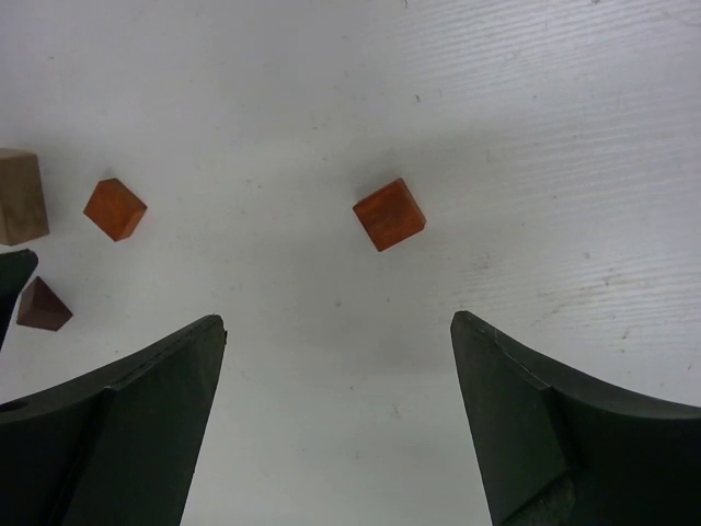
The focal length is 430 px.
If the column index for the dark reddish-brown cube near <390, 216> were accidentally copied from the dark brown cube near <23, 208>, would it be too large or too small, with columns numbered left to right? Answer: Too small
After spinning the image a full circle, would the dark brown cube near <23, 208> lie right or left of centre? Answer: Left
